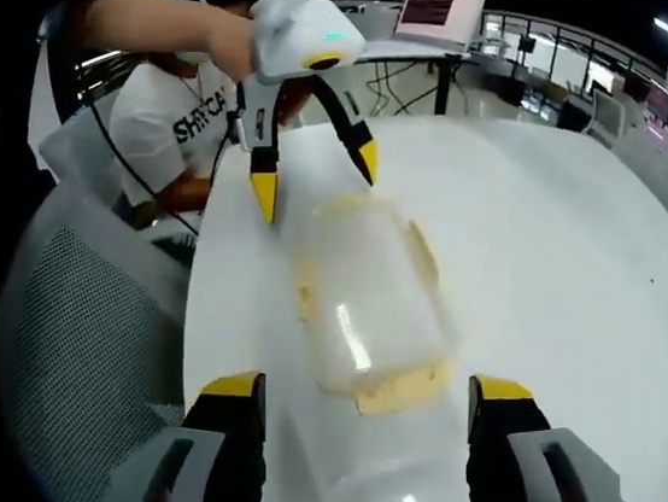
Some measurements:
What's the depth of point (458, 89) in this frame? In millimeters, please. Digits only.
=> 3169
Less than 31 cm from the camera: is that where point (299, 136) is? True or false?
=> False.
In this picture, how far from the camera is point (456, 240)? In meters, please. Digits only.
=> 0.232
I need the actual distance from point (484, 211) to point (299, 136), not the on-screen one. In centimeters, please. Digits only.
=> 32.7
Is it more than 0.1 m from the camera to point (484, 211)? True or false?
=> True.
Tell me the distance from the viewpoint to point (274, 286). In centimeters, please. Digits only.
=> 21.8
